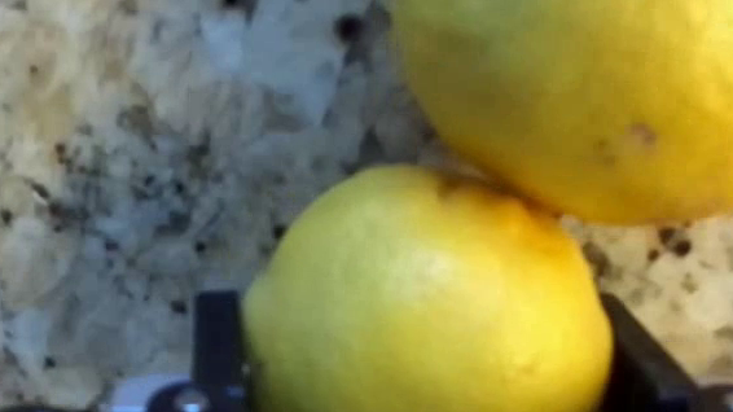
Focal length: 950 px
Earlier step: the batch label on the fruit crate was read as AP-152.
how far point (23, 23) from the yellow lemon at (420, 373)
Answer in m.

0.10 m.

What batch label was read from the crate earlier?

AP-152

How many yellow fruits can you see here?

There are two yellow fruits.

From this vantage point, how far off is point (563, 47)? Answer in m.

0.13 m.

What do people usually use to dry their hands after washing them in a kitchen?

A towel

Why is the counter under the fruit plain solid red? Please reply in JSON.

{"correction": "The counter is not plain red; it is a speckled stone surface in beige, grey and dark spots."}

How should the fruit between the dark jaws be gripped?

Gently, without squeezing too hard

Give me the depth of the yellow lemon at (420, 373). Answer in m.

0.13 m.

